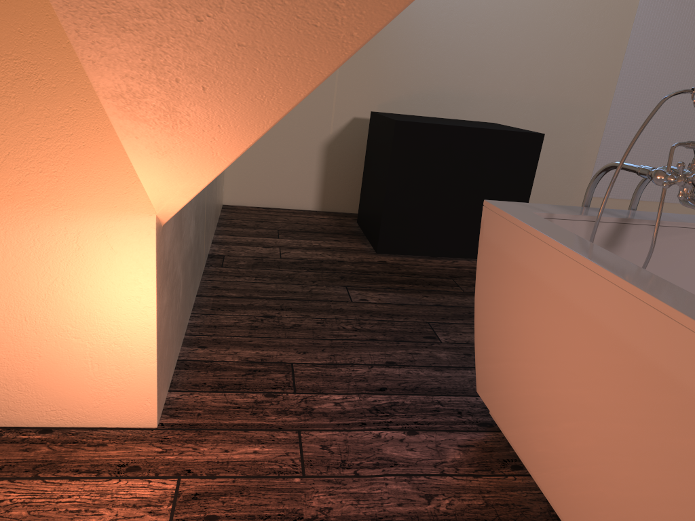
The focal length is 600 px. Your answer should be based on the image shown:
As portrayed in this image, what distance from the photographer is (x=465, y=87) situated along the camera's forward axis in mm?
4368

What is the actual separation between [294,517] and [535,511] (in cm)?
60

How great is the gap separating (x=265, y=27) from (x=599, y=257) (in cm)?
85

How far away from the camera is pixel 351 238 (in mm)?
3844

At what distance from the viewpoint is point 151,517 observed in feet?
4.40

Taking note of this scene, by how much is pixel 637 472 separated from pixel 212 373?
1.33 meters

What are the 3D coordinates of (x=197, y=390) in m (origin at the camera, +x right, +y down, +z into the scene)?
(-0.47, 0.33, 1.87)

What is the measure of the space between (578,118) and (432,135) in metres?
1.82

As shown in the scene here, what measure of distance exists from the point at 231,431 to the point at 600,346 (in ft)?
3.31

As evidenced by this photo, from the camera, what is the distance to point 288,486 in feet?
4.88

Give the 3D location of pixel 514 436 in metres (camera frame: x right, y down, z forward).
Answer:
(0.43, 0.40, 1.57)

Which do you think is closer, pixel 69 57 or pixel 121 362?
pixel 69 57

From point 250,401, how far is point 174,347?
0.32 m

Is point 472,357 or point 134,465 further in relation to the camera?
point 472,357

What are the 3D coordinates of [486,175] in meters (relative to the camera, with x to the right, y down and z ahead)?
(0.80, -0.63, 3.46)

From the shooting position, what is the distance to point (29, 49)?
1263mm

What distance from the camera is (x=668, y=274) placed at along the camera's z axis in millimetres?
1748

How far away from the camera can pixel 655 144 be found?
471 cm

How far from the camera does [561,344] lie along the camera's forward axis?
129cm

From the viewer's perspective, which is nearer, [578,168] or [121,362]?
[121,362]

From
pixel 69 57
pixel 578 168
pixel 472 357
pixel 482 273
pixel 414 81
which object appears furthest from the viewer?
pixel 578 168

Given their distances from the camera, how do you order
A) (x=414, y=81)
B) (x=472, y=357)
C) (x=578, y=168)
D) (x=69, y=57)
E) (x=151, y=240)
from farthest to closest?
(x=578, y=168) → (x=414, y=81) → (x=472, y=357) → (x=151, y=240) → (x=69, y=57)

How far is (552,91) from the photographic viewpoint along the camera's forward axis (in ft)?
14.6
